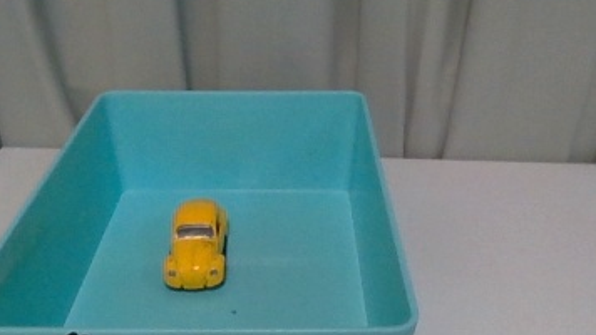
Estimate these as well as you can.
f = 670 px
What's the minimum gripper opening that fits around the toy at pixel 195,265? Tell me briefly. 0.042 m or so.
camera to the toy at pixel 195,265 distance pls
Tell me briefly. Somewhere near 0.498 m.
